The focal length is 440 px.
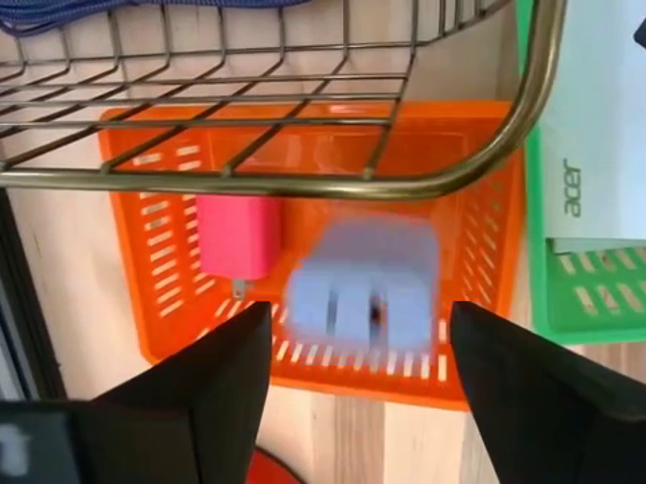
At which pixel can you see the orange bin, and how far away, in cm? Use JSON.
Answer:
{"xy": [485, 242], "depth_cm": 16.7}

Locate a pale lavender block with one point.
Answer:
[364, 295]

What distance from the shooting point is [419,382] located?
17.6 cm

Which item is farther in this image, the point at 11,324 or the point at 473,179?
the point at 11,324

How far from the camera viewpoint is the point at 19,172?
0.317ft

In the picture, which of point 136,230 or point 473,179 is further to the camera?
point 136,230

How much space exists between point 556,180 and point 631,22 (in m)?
0.049

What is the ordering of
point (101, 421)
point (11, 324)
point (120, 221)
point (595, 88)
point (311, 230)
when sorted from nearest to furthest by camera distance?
point (101, 421), point (595, 88), point (120, 221), point (311, 230), point (11, 324)

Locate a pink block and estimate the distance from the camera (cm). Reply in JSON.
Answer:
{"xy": [238, 238], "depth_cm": 19.2}

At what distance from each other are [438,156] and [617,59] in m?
0.074

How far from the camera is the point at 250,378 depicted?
85 mm

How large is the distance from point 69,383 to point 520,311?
293 mm

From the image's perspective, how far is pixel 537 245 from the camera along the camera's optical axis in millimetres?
138

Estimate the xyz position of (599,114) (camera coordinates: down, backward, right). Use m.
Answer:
(-0.039, -0.134, 0.086)

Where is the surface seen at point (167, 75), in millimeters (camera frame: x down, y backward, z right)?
(-79, -208, -74)

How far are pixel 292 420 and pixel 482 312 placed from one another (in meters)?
0.197

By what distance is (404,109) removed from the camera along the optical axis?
0.446 feet

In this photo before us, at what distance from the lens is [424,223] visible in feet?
0.659

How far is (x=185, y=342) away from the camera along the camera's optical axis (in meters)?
0.211

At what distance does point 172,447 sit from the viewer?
0.051 metres
